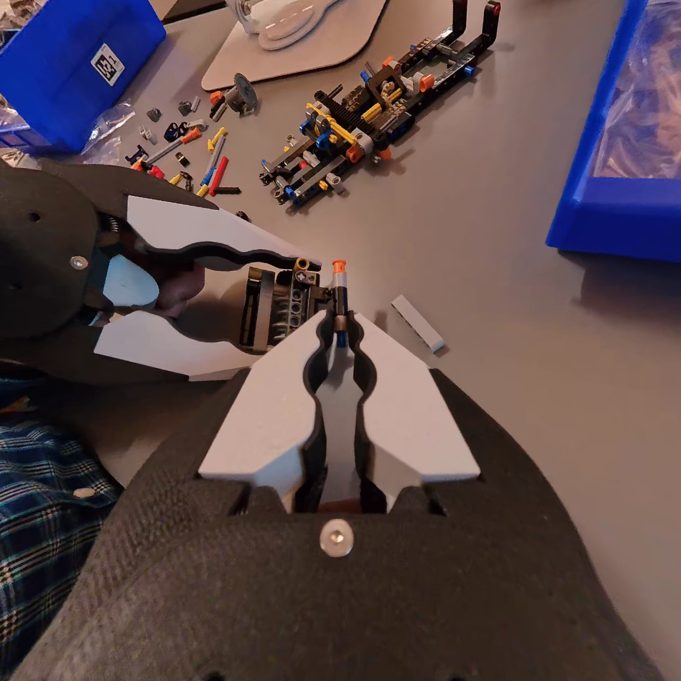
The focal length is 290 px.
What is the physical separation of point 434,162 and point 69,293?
22.6 cm

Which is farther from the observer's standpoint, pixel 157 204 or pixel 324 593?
pixel 157 204

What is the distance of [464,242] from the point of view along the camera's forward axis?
17.3cm

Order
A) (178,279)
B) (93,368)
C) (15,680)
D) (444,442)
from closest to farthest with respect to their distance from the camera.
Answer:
1. (15,680)
2. (444,442)
3. (93,368)
4. (178,279)

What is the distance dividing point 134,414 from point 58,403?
9.3cm

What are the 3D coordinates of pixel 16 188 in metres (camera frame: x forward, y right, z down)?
(0.119, -0.135, -0.064)

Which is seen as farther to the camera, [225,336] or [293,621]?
[225,336]

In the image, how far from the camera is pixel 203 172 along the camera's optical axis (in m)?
0.297

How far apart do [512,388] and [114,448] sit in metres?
0.262

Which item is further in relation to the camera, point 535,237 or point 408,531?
point 535,237

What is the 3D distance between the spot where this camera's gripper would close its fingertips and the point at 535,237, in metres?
0.117

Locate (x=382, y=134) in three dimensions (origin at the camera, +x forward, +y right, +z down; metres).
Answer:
(0.197, 0.029, -0.142)

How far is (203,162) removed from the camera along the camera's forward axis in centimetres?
30.3

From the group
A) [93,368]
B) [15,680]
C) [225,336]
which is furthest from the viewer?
[225,336]

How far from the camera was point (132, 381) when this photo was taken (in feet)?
0.436

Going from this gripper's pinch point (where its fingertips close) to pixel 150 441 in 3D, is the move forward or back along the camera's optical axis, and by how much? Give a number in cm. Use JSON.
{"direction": "forward", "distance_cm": 4.6}

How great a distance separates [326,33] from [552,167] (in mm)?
297

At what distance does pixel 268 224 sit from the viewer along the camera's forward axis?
0.237m

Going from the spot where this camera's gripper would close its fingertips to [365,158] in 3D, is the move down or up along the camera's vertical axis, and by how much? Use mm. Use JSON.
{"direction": "up", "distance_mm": 130}

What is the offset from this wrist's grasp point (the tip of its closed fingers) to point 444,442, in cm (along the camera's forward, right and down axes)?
(-8.2, 2.5, 4.0)

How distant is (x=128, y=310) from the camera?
0.506 feet

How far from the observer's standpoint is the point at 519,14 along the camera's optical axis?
0.738 feet

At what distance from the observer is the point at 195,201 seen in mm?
148

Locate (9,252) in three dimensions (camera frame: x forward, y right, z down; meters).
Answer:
(0.117, -0.136, -0.036)

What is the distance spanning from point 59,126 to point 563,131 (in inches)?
23.32

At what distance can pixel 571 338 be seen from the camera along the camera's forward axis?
137mm

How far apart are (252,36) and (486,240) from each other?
424 mm
